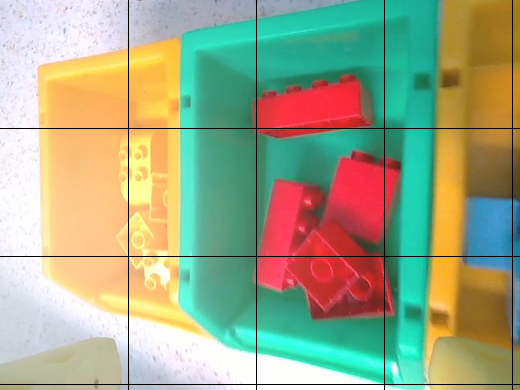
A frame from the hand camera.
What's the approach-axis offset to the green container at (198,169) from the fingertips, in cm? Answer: Looks like 11.6cm.
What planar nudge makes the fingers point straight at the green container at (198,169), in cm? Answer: 3.7cm left and 0.5cm up, roughly.
